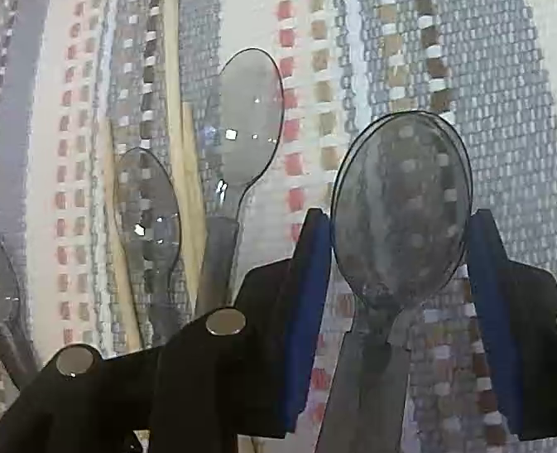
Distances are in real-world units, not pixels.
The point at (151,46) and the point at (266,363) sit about 181mm from each other.
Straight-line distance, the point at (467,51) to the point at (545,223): 66mm.
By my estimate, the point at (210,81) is 204mm from the camera.
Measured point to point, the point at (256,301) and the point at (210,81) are 134mm apart.
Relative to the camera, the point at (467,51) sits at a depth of 160mm.
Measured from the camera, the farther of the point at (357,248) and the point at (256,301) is the point at (357,248).
